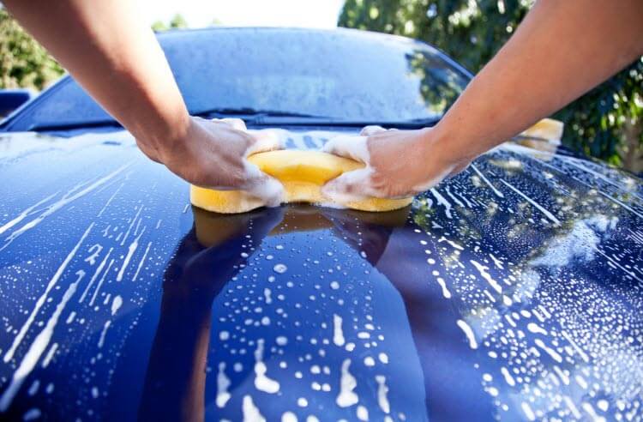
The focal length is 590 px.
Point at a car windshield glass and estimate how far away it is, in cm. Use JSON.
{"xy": [289, 76], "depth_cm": 168.3}
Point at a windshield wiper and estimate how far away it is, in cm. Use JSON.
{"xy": [346, 123], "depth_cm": 153.6}
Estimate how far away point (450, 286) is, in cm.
85.9
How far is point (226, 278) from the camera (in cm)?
83.8
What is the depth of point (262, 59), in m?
1.719
